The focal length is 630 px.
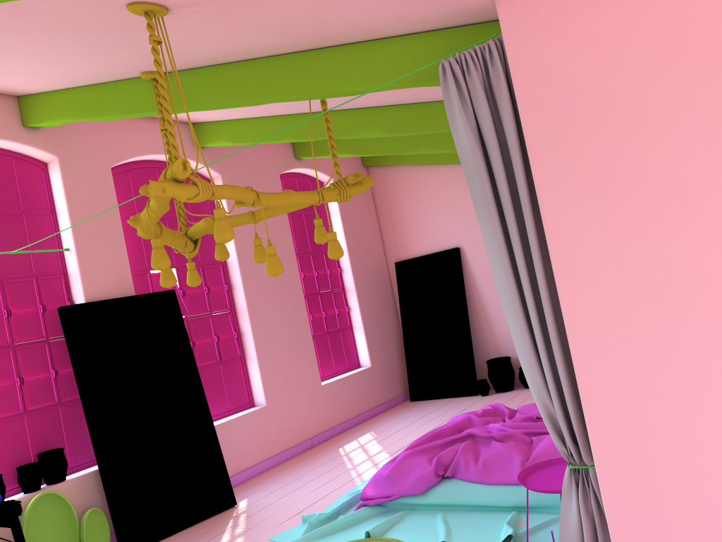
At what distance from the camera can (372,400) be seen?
924cm

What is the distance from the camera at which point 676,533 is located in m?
2.58

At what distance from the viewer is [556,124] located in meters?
2.71

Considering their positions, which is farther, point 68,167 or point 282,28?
point 68,167

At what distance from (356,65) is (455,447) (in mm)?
3008

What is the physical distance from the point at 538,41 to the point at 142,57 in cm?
261

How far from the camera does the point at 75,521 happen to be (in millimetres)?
5128

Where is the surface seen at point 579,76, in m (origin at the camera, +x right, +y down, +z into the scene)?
(0.92, -0.85, 2.64)

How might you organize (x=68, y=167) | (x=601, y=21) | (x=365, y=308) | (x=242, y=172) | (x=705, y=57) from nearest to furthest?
(x=705, y=57) < (x=601, y=21) < (x=68, y=167) < (x=242, y=172) < (x=365, y=308)

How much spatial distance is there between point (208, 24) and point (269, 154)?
5080 mm

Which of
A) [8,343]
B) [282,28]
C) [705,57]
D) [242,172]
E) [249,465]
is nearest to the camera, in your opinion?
[705,57]

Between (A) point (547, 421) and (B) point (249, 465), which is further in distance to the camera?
(B) point (249, 465)

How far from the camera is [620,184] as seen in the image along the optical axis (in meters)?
2.59

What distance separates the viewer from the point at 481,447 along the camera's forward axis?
4.91 metres

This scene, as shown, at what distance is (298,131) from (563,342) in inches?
165

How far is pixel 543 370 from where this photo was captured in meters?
3.06

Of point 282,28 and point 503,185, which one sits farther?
point 282,28

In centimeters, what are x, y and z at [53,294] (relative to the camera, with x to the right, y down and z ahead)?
(-284, 15, 579)

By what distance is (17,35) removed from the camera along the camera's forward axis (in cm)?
359

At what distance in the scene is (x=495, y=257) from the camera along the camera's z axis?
303 centimetres

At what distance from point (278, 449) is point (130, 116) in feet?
14.0

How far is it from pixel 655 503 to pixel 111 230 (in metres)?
5.31

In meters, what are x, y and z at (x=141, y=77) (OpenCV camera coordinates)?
(-1.60, -1.46, 4.55)
